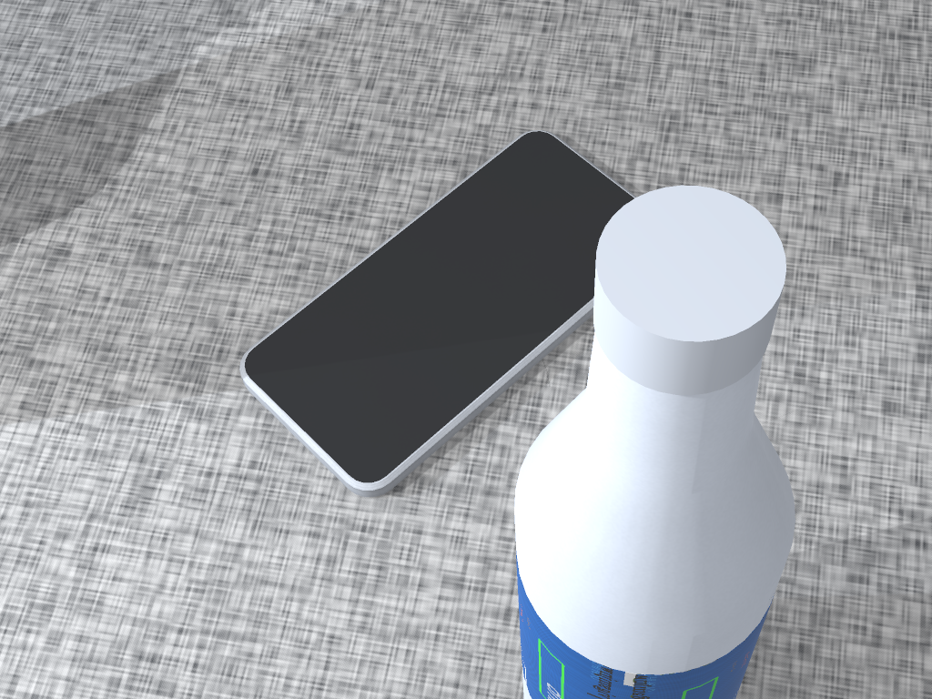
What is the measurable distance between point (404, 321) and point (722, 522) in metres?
0.229

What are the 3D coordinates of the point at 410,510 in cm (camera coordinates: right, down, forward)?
(-1.8, 5.2, 45.9)

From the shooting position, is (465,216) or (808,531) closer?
(808,531)

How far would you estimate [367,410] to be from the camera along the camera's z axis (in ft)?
1.538

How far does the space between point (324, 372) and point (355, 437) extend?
2.7 cm

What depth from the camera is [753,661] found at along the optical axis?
427 mm

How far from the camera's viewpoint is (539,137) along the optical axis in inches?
20.62

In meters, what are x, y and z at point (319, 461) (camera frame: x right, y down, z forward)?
(-0.048, 0.037, 0.469)

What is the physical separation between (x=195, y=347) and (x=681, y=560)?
262 millimetres

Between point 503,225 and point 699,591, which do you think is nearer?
point 699,591

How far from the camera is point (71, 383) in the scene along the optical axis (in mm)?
489

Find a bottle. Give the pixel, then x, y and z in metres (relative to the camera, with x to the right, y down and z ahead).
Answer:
(660, 466), at (0.035, 0.021, 0.255)

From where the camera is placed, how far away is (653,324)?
0.220 metres

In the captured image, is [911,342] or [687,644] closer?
[687,644]

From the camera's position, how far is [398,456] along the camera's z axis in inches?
18.09

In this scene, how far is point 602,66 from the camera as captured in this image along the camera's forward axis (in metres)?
0.550

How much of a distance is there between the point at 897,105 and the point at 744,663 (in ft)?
0.904

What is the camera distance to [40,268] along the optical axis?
0.515 metres
